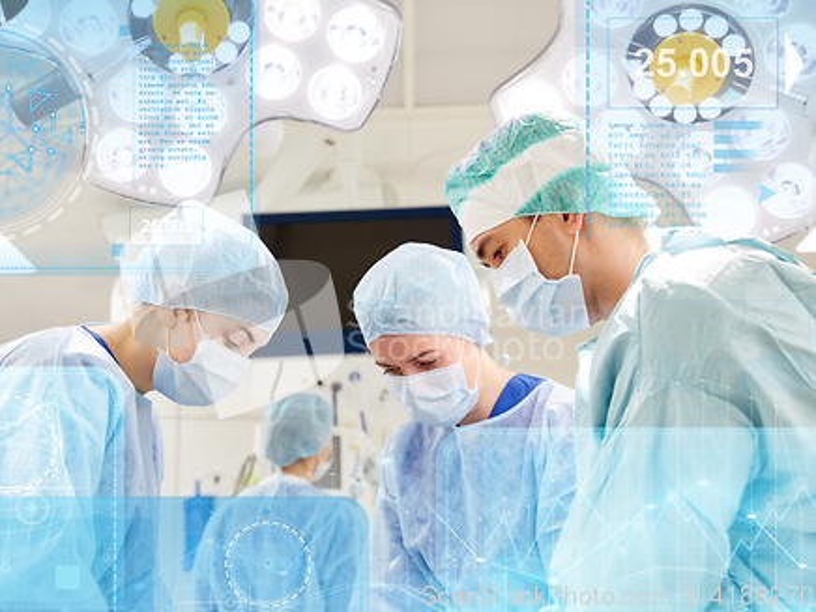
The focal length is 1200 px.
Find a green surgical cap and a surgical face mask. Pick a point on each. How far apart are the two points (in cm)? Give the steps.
Green surgical cap: at (539, 176), depth ≈ 153.5 cm
Surgical face mask: at (539, 294), depth ≈ 154.3 cm
Difference across the image ≈ 15.0 cm
Depth difference = 154.3 − 153.5 = 0.8 cm
Total distance = √(difference across the image² + depth difference²) = √(15.0² + 0.8²) = 15.0 cm
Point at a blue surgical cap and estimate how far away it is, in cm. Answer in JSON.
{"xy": [208, 268], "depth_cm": 158.4}
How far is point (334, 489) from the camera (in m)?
1.56
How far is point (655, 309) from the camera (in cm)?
137.0
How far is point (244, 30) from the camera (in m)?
1.59
